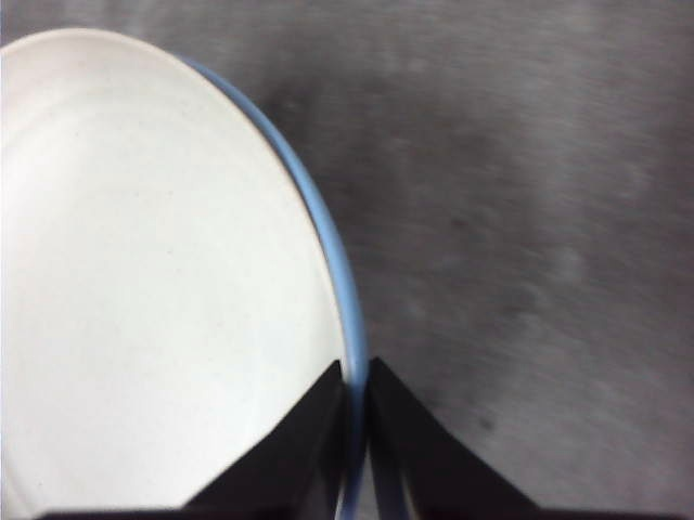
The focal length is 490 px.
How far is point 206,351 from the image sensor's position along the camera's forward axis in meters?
0.147

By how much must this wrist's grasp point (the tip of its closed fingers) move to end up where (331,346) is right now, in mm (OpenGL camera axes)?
(-7, 7, -2)

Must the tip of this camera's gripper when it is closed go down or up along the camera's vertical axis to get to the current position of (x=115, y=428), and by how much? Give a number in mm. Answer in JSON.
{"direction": "down", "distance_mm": 27}

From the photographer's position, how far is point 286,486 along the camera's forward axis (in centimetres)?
7.1

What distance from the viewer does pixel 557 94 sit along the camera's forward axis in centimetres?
21.9

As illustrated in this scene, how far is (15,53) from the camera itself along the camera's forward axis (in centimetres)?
14.8

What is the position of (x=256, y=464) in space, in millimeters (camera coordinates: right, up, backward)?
(-15, -32, -77)

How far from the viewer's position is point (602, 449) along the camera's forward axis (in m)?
0.190

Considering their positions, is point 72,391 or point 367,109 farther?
point 367,109

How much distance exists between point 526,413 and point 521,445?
0.013 meters

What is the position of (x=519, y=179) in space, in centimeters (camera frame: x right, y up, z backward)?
(7.3, 3.5, -21.7)

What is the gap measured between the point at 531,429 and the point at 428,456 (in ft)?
0.457

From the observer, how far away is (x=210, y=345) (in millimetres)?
147

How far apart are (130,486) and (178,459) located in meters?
0.024

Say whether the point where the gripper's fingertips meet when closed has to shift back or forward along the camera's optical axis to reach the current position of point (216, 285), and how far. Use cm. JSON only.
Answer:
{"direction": "forward", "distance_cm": 2.2}

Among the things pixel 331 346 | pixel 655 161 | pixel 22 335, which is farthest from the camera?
pixel 655 161

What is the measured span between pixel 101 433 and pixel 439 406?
0.428ft

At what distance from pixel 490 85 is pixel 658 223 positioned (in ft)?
0.311

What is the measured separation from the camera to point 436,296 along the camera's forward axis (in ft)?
0.721

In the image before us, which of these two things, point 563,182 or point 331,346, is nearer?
point 331,346

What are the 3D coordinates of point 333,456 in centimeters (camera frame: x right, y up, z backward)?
(-0.4, -3.8, -9.5)

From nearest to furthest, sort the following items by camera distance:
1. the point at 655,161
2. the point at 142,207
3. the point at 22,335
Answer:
the point at 142,207, the point at 22,335, the point at 655,161

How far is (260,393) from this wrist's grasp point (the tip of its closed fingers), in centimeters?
3.3

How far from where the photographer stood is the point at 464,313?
21.4 cm

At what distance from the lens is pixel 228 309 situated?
143mm

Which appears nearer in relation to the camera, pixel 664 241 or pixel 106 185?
pixel 106 185

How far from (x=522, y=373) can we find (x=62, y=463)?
17.8 centimetres
